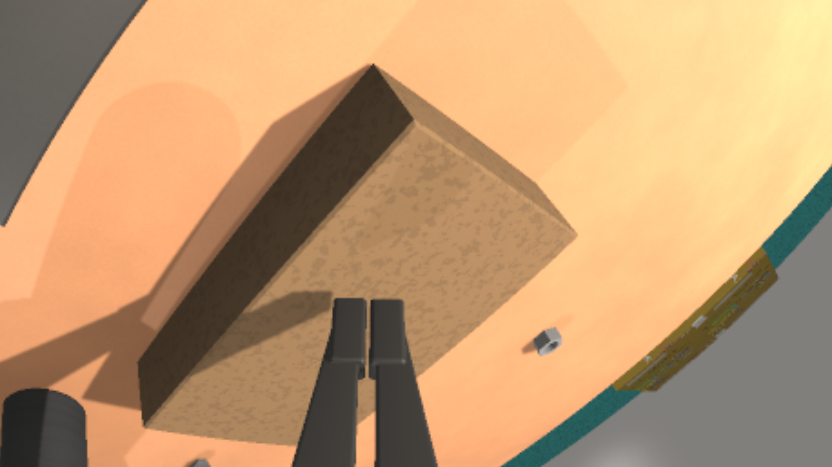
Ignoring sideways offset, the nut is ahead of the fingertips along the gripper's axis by 0.071m.
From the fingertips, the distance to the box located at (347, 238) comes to 0.016m.
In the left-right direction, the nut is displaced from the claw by 0.082m right.
